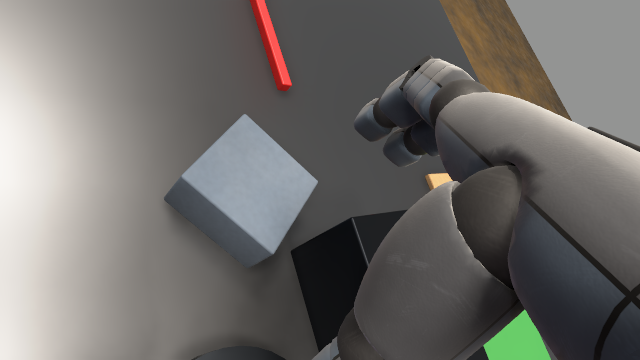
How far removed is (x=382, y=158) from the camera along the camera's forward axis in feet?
1.496

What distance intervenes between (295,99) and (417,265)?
0.354 meters

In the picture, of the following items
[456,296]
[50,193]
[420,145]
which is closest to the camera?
[456,296]

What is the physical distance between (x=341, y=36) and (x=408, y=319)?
489 mm

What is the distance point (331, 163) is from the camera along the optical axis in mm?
402

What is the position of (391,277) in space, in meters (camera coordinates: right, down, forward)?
(0.014, 0.019, 0.077)

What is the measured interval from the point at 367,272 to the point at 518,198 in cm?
3.5

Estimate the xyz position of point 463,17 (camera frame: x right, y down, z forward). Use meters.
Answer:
(1.248, -1.414, 3.472)

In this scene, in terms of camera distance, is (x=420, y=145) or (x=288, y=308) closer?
(x=420, y=145)

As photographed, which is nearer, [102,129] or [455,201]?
[455,201]

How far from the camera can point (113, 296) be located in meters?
0.238

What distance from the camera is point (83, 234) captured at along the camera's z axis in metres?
0.243

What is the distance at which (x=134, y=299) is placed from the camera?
0.802 ft

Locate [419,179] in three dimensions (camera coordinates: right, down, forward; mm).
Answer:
(120, -1, 482)

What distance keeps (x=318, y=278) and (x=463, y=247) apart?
241 mm

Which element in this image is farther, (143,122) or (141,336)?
(143,122)

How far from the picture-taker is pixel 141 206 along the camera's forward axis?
271 mm

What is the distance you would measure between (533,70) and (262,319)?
4545mm

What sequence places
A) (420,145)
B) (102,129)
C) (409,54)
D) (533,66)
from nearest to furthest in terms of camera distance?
(420,145) < (102,129) < (409,54) < (533,66)

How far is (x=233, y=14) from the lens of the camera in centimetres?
40.9

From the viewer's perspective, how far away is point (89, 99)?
281 mm

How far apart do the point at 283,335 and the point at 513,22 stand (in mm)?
4992

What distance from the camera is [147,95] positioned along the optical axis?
310mm
